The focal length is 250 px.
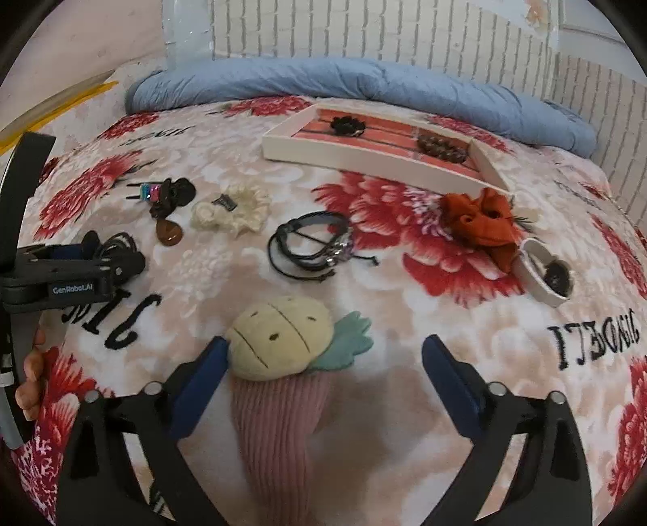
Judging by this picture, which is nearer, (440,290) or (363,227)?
(440,290)

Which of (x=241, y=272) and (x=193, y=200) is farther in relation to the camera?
(x=193, y=200)

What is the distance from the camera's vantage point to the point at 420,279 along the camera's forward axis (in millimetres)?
181

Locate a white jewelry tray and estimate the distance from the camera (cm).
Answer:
(364,155), 26.6 cm

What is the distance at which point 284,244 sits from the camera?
18.6cm

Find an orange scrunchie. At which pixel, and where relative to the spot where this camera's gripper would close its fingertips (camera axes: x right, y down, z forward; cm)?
(481, 220), offset (13.9, -7.7, 6.0)

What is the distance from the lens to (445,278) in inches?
7.15

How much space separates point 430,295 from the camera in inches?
6.74

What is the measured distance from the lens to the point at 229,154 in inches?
11.94

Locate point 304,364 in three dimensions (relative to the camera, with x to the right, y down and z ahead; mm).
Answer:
(-9, 47, 113)

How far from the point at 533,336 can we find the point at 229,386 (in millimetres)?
224

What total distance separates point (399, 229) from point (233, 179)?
0.190m

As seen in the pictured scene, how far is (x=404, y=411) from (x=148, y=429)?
120 millimetres

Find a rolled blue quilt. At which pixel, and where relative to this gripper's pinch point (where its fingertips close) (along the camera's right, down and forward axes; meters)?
(364, 87), offset (0.123, -0.589, 0.493)

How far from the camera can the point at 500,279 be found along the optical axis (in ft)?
0.612

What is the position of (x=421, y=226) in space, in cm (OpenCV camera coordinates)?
(9.4, -3.7, 22.6)

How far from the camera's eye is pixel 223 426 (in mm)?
102

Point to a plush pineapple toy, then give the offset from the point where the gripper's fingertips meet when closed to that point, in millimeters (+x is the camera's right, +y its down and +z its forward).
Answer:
(279, 340), offset (-22, -2, -18)

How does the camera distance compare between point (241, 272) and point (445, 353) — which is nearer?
point (445, 353)

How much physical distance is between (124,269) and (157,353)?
0.240 ft

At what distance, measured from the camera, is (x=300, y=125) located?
389 mm

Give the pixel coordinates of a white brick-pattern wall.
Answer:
[404,36]
